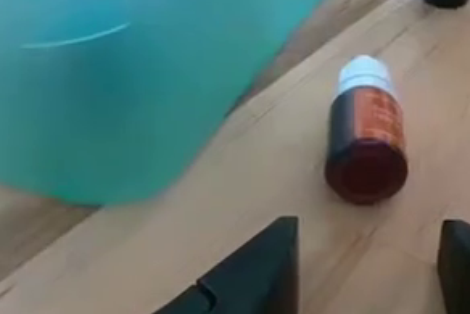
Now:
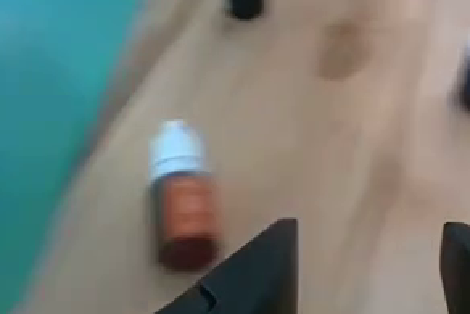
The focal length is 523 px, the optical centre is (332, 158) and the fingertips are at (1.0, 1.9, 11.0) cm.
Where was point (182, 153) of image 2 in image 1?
[374, 73]
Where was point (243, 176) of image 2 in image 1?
[432, 130]
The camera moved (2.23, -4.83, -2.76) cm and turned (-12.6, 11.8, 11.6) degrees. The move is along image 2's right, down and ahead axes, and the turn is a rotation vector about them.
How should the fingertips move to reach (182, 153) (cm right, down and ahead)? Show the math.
In image 1: (374, 73)
Lens distortion: small
Corrected for the turn = (374, 73) rotated by (12.6, -11.8, -11.6) degrees = (234, -48)
Shift in y = -48 - 153 = -201 px
Pixels from centre = -48 - 158 = -206 px
Depth = (focal length * move down - pixels from centre * move ahead) / shift = (523 * (-4.83) - (-206) * (-2.76)) / (-201) = (-2526.09 - 568.56) / (-201) = -3094.65 / (-201) = 15.4 cm
Right of the camera = (x - centre x) * depth / focal length = (182 - 332) * 15.4 / 523 = -4.4 cm
Down from the camera = (y - centre y) * depth / focal length = (153 - 158) * 15.4 / 523 = -0.1 cm
Offset = (right, down, depth) - fingertips = (-4.4, -0.1, 15.4) - (1.0, 1.9, 11.0) = (-5.4, -2.0, 4.4) cm
Between the fingers? no
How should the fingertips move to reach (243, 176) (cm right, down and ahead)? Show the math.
In image 1: (432, 130)
Lens distortion: small
Corrected for the turn = (432, 130) rotated by (12.6, -11.8, -11.6) degrees = (305, 4)
Shift in y = 4 - 176 = -172 px
Pixels from centre = 4 - 158 = -154 px
Depth = (focal length * move down - pixels from centre * move ahead) / shift = (523 * (-4.83) - (-154) * (-2.76)) / (-172) = (-2526.09 - 425.04) / (-172) = -2951.13 / (-172) = 17.2 cm
Right of the camera = (x - centre x) * depth / focal length = (243 - 332) * 17.2 / 523 = -2.9 cm
Down from the camera = (y - centre y) * depth / focal length = (176 - 158) * 17.2 / 523 = 0.6 cm
Offset = (right, down, depth) - fingertips = (-2.9, 0.6, 17.2) - (1.0, 1.9, 11.0) = (-3.9, -1.3, 6.2) cm
Between the fingers? no
